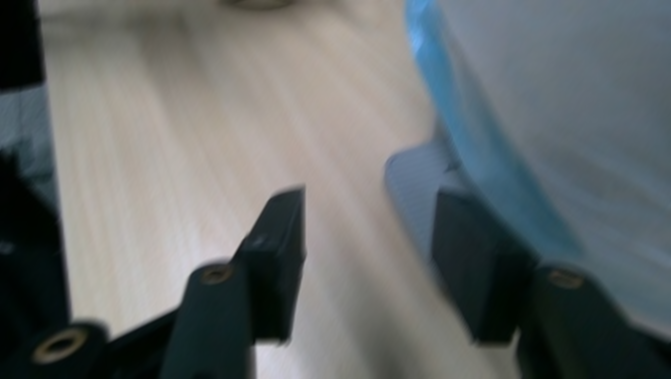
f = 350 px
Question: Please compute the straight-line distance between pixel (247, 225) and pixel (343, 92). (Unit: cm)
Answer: 10.7 cm.

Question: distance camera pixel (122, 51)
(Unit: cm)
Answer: 27.0 cm.

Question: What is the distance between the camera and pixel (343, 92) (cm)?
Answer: 22.5 cm.

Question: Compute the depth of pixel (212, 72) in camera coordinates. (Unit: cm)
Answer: 24.8 cm.

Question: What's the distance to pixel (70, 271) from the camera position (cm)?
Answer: 17.2 cm.

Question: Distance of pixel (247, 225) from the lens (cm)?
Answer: 17.8 cm.

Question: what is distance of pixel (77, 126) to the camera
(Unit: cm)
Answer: 22.8 cm.

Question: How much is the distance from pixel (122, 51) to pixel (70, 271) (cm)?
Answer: 18.3 cm.

